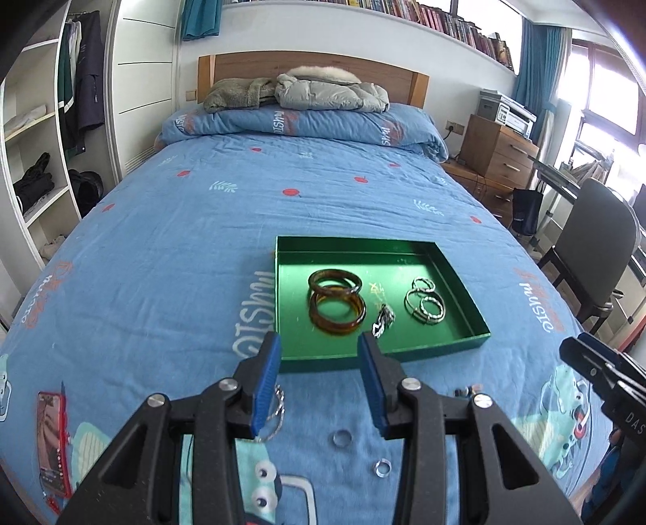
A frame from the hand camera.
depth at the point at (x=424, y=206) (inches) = 26
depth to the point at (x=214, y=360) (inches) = 10
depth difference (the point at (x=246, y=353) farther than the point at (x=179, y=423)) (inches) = 8
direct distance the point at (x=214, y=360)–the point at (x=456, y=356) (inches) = 12
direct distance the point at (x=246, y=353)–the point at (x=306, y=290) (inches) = 5
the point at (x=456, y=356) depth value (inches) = 12
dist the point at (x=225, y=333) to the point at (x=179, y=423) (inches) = 9
